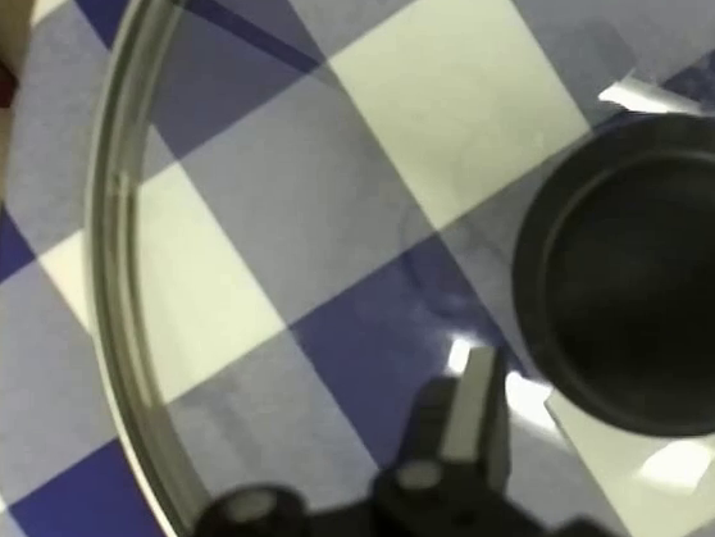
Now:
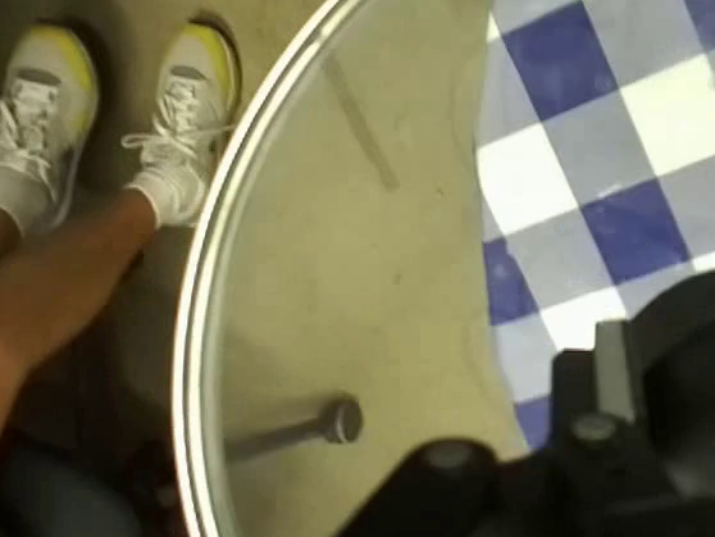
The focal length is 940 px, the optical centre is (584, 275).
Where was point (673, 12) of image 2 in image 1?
[326, 421]
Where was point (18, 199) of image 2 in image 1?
out of view
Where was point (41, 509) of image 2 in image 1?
out of view
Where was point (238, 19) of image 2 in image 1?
out of view
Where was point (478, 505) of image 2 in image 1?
on the gripper
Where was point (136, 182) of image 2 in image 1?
out of view
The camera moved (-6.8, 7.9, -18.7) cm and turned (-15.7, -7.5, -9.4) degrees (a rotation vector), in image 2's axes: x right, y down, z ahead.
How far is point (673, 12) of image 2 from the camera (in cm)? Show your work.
In image 1: (326, 421)
Lens distortion: small
With the camera's turn undone = (326, 421) rotated by (15.7, 7.5, 9.4) degrees = (456, 129)
Shift in x = 456 - 673 = -217 px
Pixels from centre = 456 - 584 = -128 px
Depth = (focal length * move right - pixels from centre * move ahead) / shift = (940 * (-6.8) - (-128) * (-18.7)) / (-217) = (-6392 - 2393.6) / (-217) = -8785.6 / (-217) = 40.5 cm
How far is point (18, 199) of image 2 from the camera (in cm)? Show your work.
In image 1: out of view, so can't triangulate
Depth: about 117.4 cm
